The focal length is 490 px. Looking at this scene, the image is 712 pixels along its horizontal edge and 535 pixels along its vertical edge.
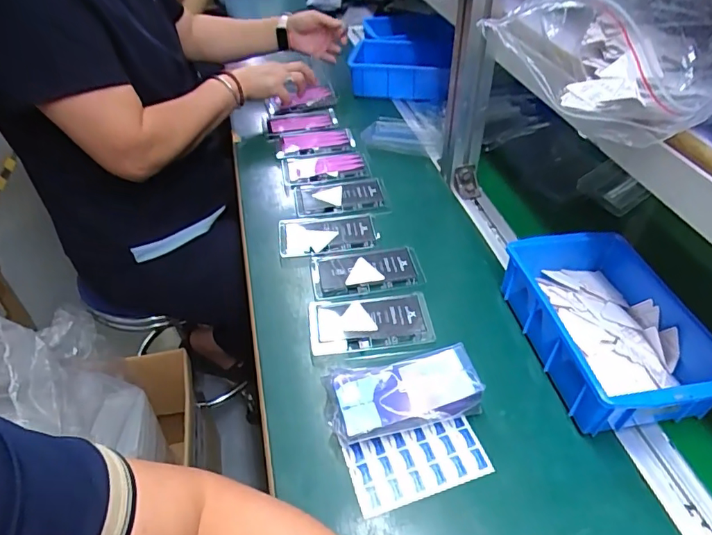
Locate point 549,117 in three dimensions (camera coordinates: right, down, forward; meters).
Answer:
(0.290, -0.224, 0.730)

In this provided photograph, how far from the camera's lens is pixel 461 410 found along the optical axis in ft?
1.41

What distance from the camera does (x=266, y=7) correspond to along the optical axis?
166.6cm

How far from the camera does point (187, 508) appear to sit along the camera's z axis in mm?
335

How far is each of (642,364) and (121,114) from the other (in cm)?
66.9

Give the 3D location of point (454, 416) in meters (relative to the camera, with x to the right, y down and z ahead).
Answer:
(0.088, 0.132, 0.434)

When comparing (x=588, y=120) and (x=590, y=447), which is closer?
(x=588, y=120)

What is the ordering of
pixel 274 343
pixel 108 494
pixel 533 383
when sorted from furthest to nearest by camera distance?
pixel 274 343 > pixel 533 383 > pixel 108 494

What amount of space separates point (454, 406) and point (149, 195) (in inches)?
22.46

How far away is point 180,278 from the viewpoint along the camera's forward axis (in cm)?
85.0

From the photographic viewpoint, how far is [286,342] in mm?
519

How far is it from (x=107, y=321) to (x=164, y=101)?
1.489ft

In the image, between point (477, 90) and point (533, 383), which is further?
point (477, 90)

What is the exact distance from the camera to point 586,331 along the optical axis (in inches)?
18.92

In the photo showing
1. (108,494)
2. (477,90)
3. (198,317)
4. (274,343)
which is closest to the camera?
(108,494)

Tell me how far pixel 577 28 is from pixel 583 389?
1.036ft

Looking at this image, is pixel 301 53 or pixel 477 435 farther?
pixel 301 53

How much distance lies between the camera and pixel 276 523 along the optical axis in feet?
1.11

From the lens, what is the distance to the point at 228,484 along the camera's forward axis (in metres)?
0.36

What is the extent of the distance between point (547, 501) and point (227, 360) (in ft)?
2.84

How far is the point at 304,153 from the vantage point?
771 mm

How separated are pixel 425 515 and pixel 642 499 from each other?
171 millimetres

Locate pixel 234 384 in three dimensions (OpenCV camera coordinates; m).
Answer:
(-0.297, 0.285, 1.195)
